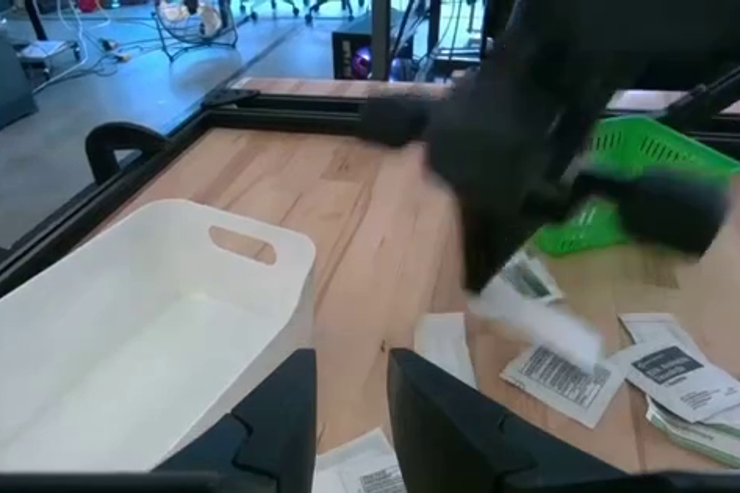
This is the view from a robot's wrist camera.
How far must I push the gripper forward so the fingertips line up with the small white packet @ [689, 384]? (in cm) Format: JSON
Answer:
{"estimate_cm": 16.3}
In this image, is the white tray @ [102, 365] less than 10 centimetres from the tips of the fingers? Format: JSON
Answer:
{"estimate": false}
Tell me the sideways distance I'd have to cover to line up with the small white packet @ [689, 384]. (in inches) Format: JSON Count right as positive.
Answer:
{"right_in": 8.4}
